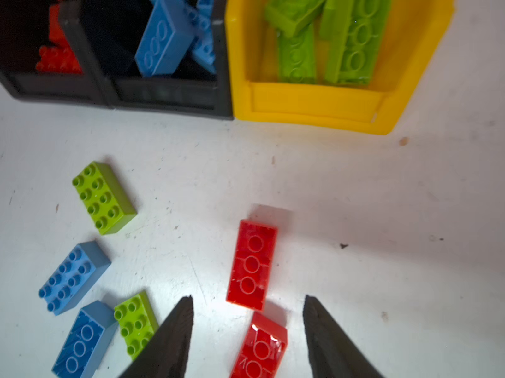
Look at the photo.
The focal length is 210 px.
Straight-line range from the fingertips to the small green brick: 16 cm.
